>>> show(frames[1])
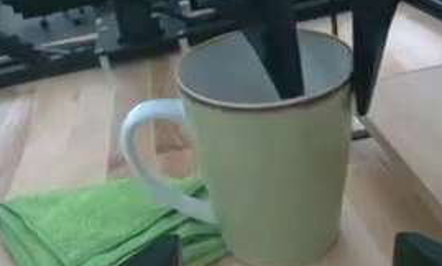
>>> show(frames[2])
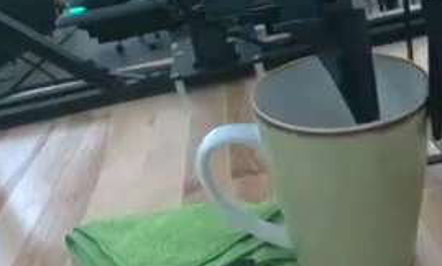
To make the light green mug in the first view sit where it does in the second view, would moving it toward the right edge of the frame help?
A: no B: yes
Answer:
B
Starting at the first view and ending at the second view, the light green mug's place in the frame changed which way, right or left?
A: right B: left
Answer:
A
